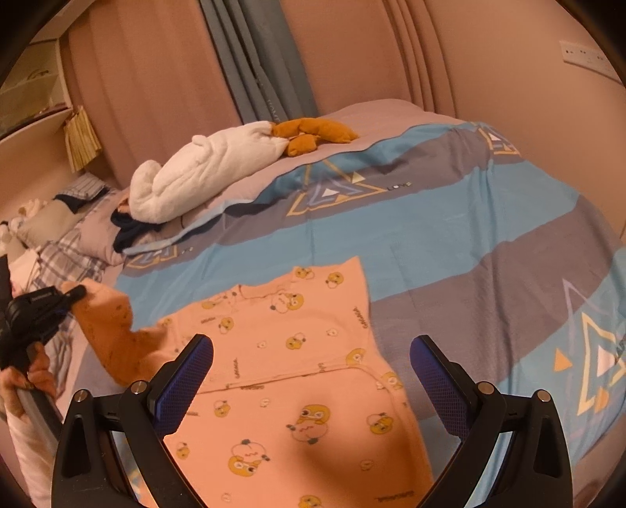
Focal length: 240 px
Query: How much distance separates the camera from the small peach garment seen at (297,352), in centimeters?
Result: Maybe 28.6 cm.
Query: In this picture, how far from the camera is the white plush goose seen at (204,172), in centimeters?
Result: Roughly 60.1 cm from the viewpoint.
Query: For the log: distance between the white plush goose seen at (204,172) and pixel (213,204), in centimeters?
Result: roughly 10.2 cm
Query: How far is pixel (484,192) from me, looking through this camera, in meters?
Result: The depth is 0.382 m.
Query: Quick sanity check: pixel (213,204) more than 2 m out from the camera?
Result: nope
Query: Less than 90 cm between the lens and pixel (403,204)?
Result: yep
